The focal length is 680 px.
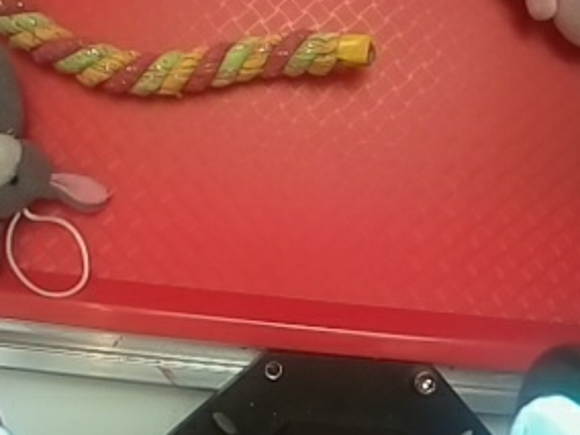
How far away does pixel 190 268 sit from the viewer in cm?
28.5

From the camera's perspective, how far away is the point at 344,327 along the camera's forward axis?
276 millimetres

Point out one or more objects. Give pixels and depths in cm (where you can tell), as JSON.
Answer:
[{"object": "red tray", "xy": [235, 254], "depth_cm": 28.5}, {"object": "multicolored rope", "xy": [115, 68]}]

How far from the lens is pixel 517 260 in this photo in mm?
291

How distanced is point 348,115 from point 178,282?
3.96 inches

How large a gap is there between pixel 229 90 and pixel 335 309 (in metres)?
0.102

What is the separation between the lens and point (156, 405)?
0.287 metres

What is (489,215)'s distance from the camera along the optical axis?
11.41 inches

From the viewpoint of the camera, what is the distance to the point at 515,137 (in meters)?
0.290

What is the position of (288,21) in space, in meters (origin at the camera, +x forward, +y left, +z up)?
(0.285, 0.000, 0.084)

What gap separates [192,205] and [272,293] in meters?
0.050

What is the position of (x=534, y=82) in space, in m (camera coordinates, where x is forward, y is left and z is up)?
(0.290, -0.105, 0.057)

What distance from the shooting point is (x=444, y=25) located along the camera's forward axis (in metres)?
0.288

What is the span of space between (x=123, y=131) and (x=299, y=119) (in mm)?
75

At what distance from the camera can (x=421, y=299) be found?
289 mm
